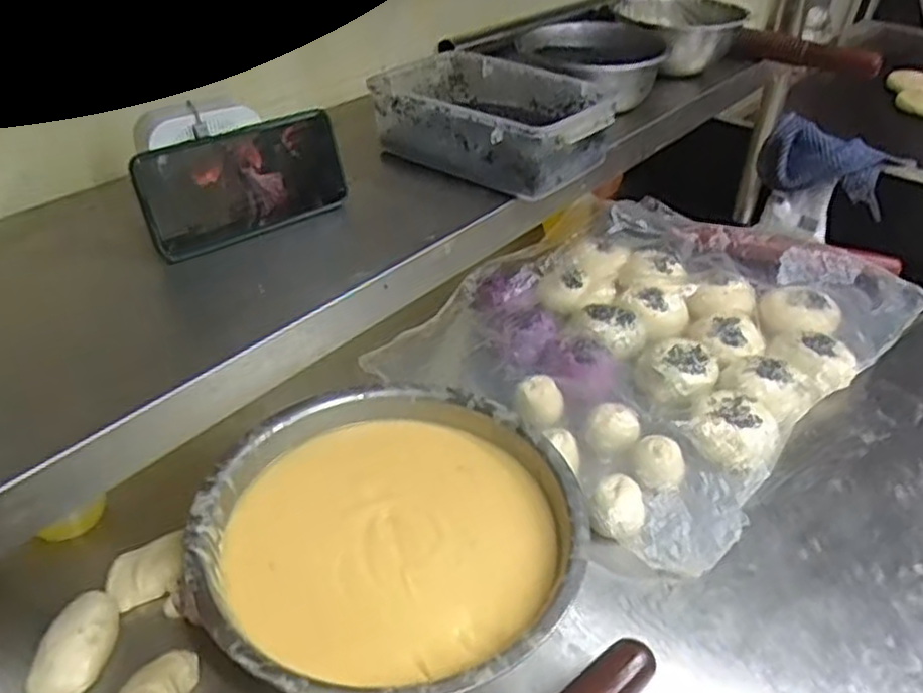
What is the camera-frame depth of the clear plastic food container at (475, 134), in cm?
69.4
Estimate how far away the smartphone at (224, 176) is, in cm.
56.9
